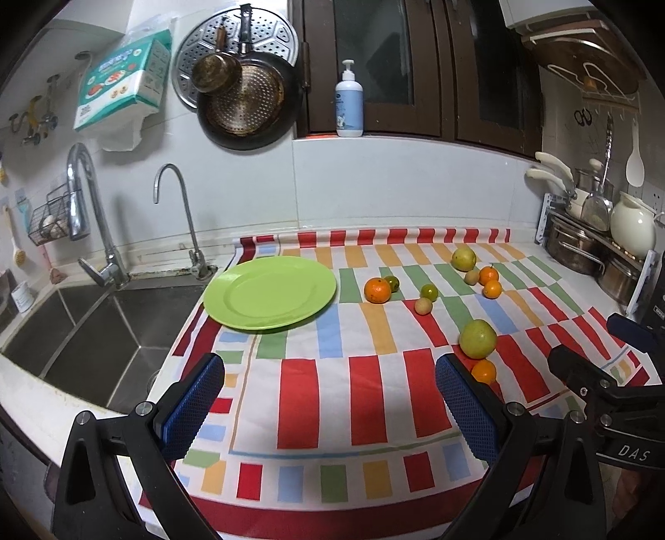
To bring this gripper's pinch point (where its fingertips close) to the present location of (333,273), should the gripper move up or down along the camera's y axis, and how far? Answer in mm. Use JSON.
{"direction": "up", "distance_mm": 49}

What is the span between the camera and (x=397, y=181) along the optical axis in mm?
537

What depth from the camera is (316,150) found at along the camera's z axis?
495mm

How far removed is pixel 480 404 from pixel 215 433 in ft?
0.807

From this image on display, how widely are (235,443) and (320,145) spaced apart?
21.23 inches

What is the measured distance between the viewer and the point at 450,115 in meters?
0.504

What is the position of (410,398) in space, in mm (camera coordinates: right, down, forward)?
(85, 123, 241)

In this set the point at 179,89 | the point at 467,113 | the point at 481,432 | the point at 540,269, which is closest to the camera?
the point at 481,432

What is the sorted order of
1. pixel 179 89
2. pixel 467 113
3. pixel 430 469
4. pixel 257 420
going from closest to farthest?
pixel 430 469
pixel 257 420
pixel 179 89
pixel 467 113

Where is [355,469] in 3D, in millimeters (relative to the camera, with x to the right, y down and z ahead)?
(23, 164, 180)

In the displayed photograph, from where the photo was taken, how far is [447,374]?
0.095 m

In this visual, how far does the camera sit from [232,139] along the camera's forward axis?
441 millimetres

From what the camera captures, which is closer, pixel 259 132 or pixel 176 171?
pixel 176 171

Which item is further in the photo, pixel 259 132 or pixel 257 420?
pixel 259 132

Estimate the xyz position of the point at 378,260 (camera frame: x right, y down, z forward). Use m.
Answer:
(0.100, -0.046, 0.520)

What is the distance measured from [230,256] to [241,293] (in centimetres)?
19.9

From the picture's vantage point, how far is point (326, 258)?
0.538 meters

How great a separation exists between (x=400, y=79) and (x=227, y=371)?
0.709m

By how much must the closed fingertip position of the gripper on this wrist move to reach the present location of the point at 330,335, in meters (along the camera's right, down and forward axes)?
(0.002, 0.036, 0.204)

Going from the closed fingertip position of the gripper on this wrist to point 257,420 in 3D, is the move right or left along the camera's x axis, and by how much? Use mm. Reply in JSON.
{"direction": "left", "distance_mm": 73}

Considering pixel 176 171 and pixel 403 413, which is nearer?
pixel 403 413

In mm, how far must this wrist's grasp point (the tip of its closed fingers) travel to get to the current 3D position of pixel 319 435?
138

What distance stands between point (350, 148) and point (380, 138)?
7.6 centimetres

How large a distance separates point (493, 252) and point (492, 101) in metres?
0.445

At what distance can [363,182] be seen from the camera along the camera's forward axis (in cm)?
53.8

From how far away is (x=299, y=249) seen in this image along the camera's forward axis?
1.906ft

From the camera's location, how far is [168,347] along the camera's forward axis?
58.8cm
